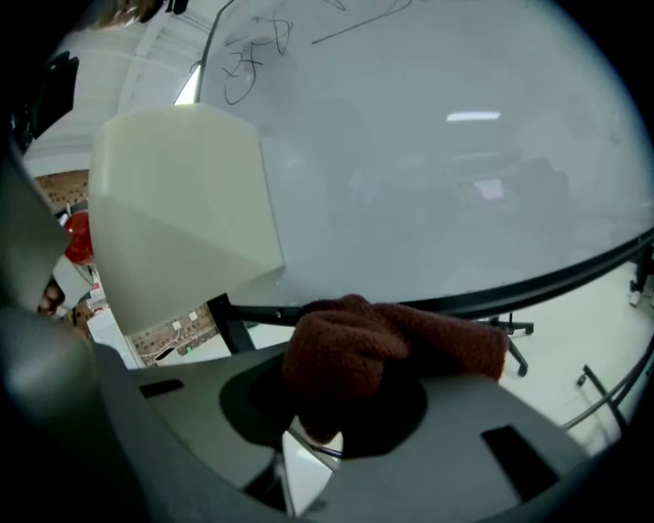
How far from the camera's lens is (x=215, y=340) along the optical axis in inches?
65.22

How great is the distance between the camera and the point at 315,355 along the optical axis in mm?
82

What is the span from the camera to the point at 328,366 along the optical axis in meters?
0.081
